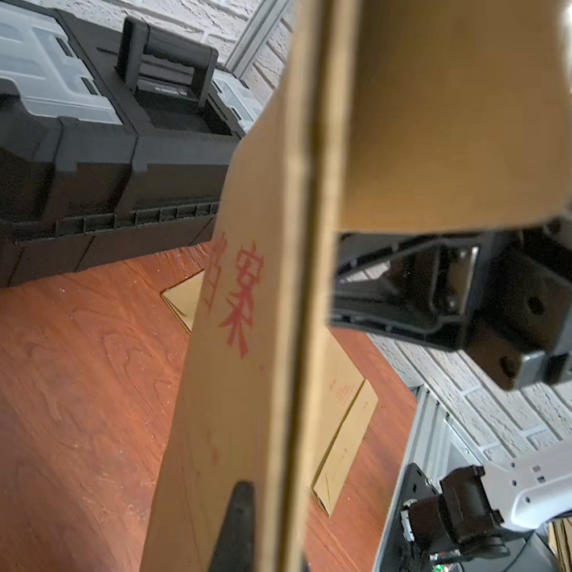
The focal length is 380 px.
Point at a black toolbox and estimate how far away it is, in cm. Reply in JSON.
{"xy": [73, 131], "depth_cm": 29.6}
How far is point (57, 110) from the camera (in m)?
0.297
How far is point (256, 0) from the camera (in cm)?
70.3
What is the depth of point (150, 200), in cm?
39.4
